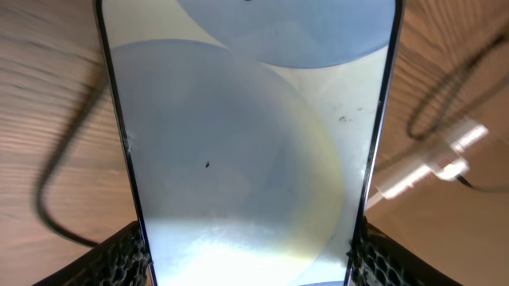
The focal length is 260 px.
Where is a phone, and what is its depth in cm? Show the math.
Location: (250, 79)
Edges: (122, 143), (377, 143)
Size in pixels = 377 - 122 = 255 px
Physical size ≈ 7.7 cm
Depth = focal length · physical size / size in pixels = 260 · 7.7 / 255 = 7.9 cm
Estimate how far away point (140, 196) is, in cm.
8.2
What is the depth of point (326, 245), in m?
0.09
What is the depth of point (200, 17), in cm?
6.7
